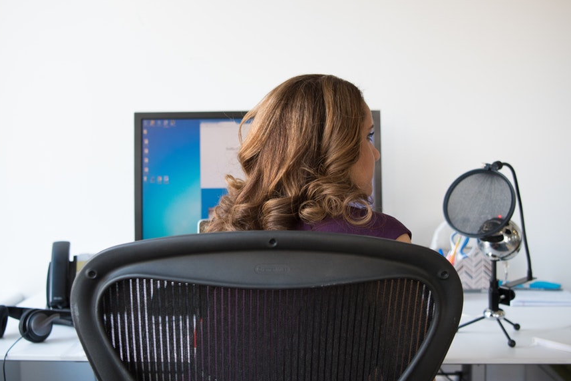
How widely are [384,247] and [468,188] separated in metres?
0.94

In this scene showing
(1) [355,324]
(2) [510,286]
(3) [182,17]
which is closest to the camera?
(1) [355,324]

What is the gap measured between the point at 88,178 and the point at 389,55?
120 cm

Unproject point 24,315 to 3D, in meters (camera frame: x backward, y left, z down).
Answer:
(-1.28, 0.66, 0.32)

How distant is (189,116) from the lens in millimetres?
1623

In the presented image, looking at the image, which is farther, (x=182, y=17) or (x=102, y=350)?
(x=182, y=17)

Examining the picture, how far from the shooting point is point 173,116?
1.62 metres

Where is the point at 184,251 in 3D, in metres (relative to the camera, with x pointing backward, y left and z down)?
(-0.58, 0.12, 0.07)

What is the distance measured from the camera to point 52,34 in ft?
6.03

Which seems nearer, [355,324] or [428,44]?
[355,324]

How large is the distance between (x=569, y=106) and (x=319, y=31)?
952mm

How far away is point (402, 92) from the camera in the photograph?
6.05ft

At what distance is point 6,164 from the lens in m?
1.86

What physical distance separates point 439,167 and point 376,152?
74cm

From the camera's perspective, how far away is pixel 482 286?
1.65 m

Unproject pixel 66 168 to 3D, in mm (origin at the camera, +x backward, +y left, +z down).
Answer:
(-1864, 817, -84)

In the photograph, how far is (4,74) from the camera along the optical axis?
1.84 metres

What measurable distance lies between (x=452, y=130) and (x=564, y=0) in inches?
24.2

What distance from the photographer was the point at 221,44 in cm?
184

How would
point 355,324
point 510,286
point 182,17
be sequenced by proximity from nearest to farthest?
point 355,324, point 510,286, point 182,17

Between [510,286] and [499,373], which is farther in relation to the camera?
[499,373]

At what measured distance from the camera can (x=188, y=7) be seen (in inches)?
71.8

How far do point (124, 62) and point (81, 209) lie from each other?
57cm
